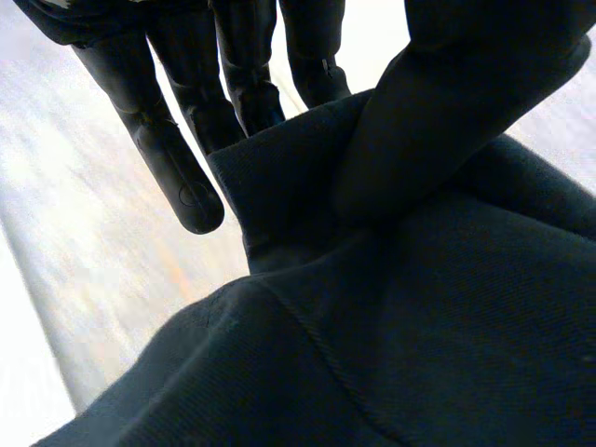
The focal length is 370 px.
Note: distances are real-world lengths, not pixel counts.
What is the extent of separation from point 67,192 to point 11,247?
0.13 metres

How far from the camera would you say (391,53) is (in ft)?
2.41

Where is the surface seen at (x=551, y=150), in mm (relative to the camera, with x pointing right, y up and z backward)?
(479, 145, -687)

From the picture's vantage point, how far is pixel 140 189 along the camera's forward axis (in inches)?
25.30

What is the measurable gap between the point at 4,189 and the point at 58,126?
5.71 inches

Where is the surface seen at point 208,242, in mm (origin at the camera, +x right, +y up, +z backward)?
(-155, -27, -623)

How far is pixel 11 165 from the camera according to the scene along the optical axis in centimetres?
65.0

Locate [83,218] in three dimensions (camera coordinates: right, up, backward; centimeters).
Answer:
(-37.2, 1.4, -62.6)

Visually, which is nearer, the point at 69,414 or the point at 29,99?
the point at 69,414

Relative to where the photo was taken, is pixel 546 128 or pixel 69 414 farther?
pixel 546 128

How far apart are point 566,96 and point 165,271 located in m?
0.83

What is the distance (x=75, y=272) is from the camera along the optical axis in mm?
603

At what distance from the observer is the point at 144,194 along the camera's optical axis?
2.103 feet

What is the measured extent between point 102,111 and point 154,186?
18.7 centimetres

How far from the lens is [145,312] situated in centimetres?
59.0

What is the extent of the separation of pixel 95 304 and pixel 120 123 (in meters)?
0.33

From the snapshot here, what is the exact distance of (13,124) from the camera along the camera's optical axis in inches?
26.49

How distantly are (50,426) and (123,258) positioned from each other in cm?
26.0

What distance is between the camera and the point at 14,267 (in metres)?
0.60

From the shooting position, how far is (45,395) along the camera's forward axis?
54.2 cm
